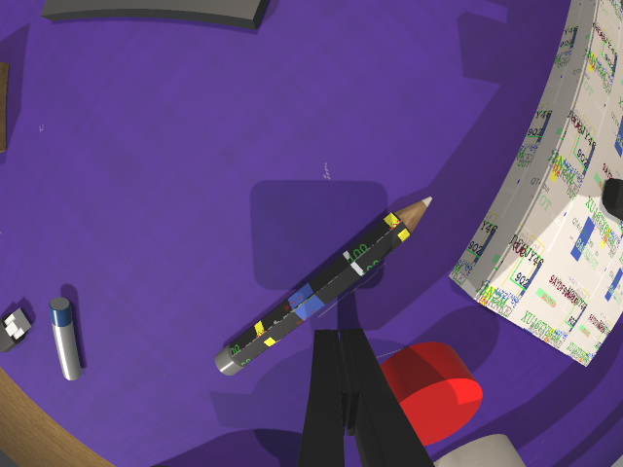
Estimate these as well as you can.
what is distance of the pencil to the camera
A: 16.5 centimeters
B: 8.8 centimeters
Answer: B
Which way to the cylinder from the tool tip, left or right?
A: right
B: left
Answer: A
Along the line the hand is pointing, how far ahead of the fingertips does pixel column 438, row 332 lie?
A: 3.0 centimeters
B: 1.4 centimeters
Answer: B
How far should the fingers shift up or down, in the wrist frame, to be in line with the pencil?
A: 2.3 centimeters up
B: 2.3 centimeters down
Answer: A
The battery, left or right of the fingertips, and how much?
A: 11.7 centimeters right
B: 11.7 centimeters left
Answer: B
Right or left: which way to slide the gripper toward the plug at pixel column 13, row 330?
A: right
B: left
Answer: B
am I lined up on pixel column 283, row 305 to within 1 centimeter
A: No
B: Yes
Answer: A
